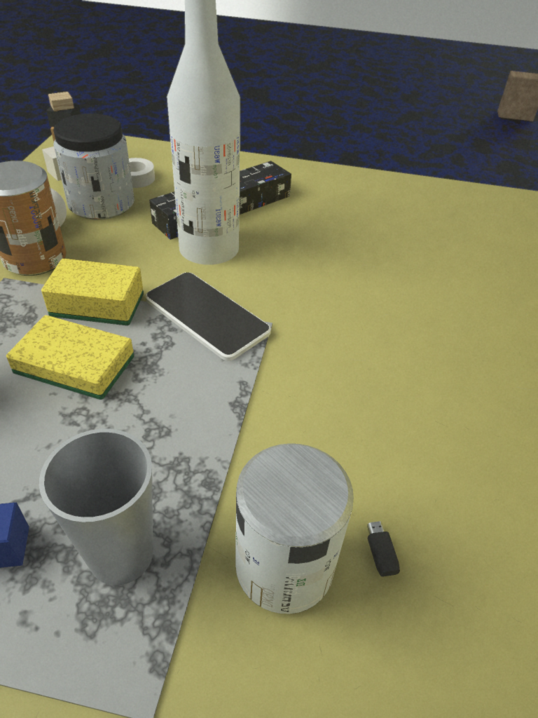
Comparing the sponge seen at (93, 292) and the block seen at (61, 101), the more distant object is the block.
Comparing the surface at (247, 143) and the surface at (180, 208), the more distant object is the surface at (247, 143).
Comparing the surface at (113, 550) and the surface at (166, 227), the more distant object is the surface at (166, 227).
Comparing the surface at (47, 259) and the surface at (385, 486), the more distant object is the surface at (47, 259).
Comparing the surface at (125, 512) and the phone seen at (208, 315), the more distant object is the phone seen at (208, 315).
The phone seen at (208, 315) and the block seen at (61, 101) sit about 16.0 in from each other.
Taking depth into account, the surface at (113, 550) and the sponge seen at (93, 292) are 12.1 in apart.
